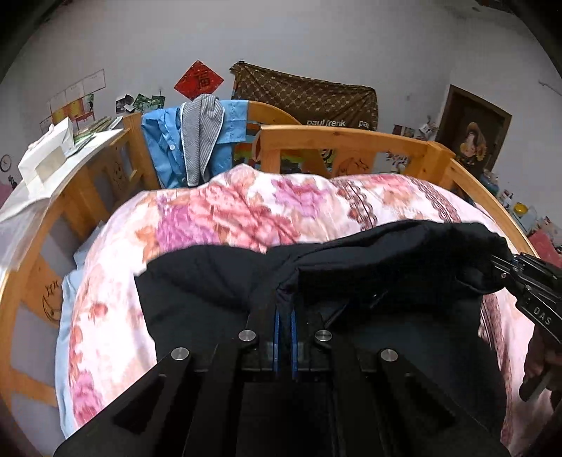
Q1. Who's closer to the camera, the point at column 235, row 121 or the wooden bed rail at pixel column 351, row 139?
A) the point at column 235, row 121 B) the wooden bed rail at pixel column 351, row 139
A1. B

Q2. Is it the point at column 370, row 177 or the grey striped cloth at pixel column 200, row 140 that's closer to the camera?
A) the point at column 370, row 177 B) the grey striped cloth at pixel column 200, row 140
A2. A

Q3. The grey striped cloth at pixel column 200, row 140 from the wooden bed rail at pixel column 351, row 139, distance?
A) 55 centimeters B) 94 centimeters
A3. A

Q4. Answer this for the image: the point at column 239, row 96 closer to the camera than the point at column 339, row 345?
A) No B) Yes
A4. A

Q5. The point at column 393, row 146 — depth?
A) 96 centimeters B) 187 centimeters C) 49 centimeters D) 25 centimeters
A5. C

